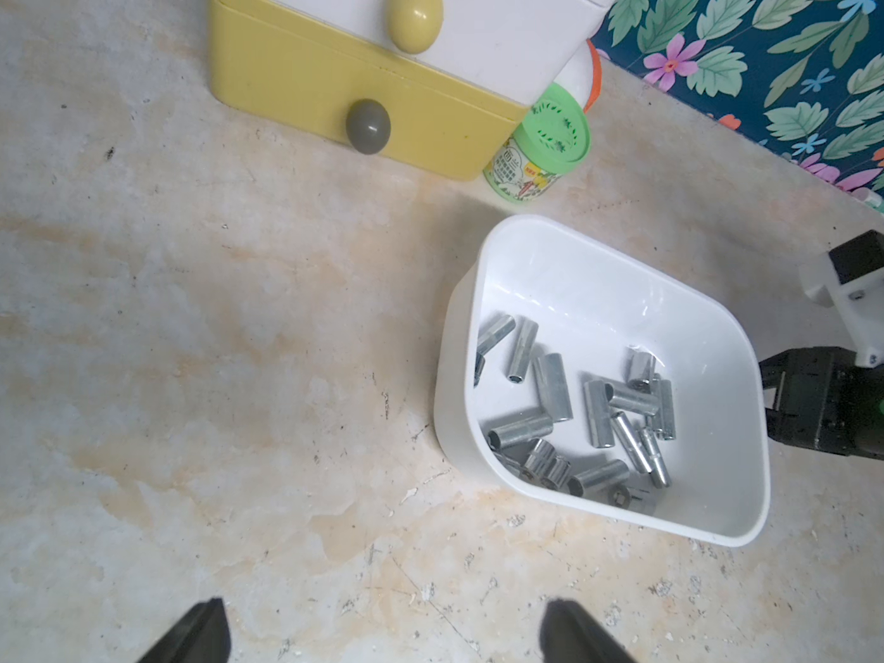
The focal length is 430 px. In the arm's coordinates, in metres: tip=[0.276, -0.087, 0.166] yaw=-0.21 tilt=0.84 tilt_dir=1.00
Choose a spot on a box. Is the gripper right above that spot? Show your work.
Box: at (582, 275)
Spot straight below the gripper: (292, 562)
Offset right in the picture ~ 0.188 m
Offset up in the picture ~ 0.179 m
Picture right, in the arm's axes = (cos(yaw), sin(yaw)) = (cos(-0.21), sin(-0.21)) = (0.978, -0.208)
Picture up, in the arm's axes = (-sin(yaw), cos(yaw)) = (0.208, 0.978)
Move = offset right * picture right + offset up * picture up = 0.188 * (0.978, -0.208) + 0.179 * (0.208, 0.978) = (0.221, 0.136) m
New position = tip + move = (0.276, -0.087) + (0.221, 0.136) = (0.497, 0.049) m
Distance to move = sqrt(0.221**2 + 0.136**2) = 0.259 m
Lined up (within 0.02 m)? 0.259 >= 0.02, so no
